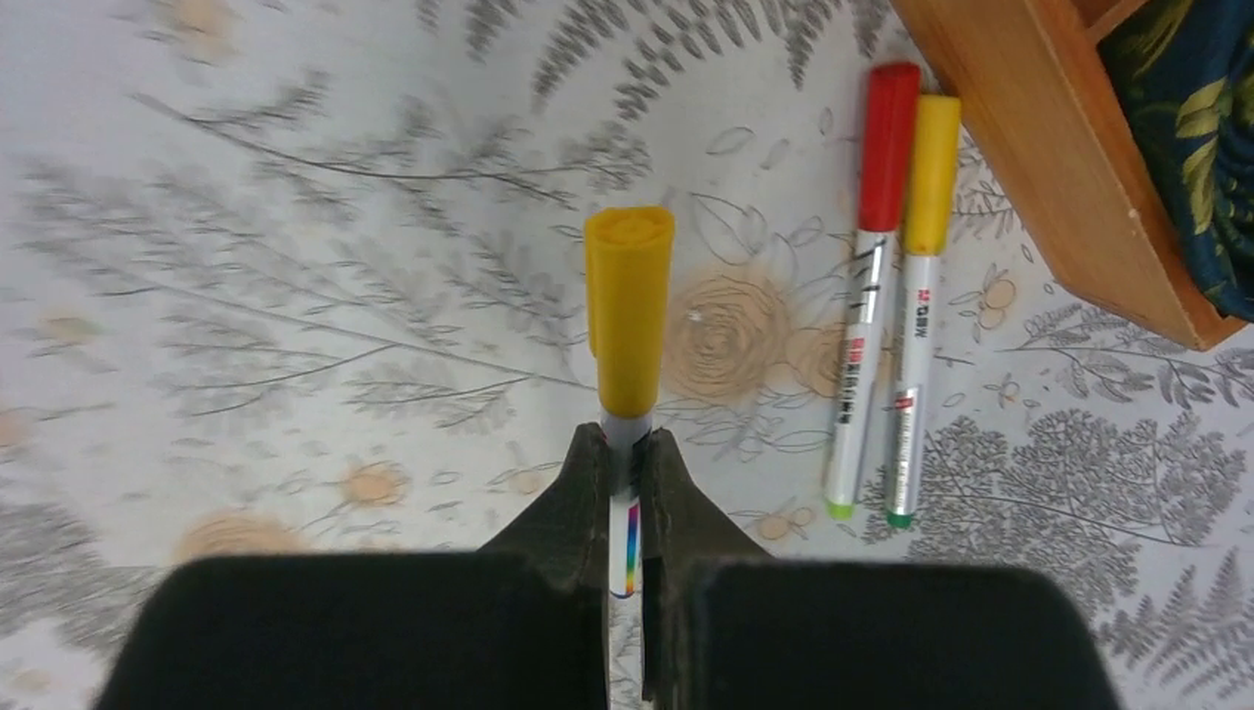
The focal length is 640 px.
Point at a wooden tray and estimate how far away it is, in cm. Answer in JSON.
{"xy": [1007, 48], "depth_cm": 13.2}
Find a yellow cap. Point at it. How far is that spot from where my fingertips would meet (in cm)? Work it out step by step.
Where the fingertips would meet: pixel (629, 437), depth ~ 14.9 cm
Yellow cap: pixel (629, 235), depth ~ 8.8 cm
Ahead = object depth - fingertip depth = 8.8 - 14.9 = -6.1 cm
Right of the fingertips ~ 0.0 cm
Down from the fingertips ~ -3.5 cm
Straight-line distance = sqrt(ahead**2 + right**2 + down**2) = sqrt((-6.1)**2 + 0.0**2 + (-3.5)**2) = 7.0 cm
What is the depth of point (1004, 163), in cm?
17.1
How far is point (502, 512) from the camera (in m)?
0.213
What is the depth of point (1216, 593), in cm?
27.4
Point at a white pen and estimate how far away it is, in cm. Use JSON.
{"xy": [895, 77], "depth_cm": 15.9}
